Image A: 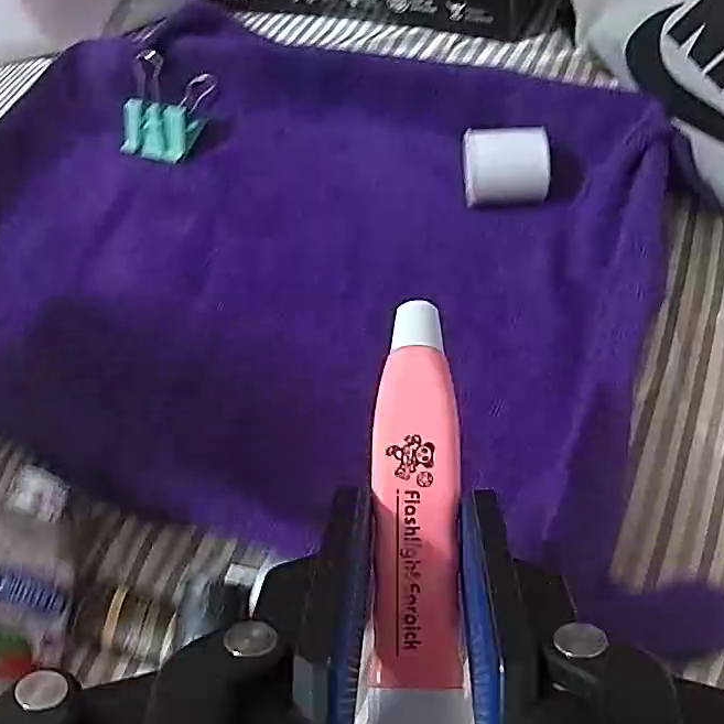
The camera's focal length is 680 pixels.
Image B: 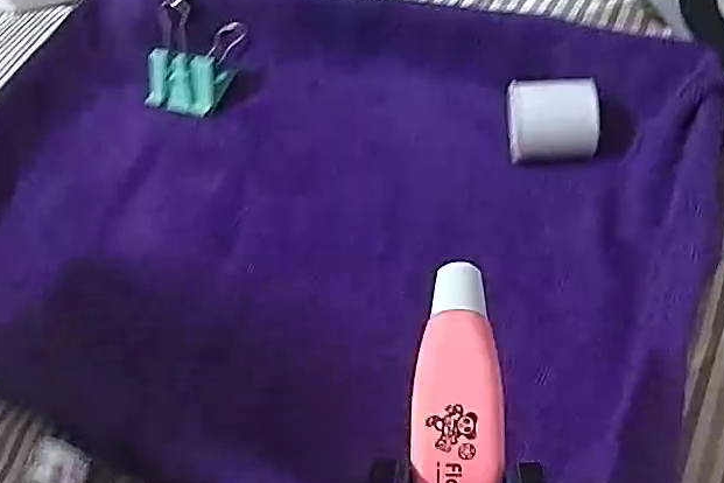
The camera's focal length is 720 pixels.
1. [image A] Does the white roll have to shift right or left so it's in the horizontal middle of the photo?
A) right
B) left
B
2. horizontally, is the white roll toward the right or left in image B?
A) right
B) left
A
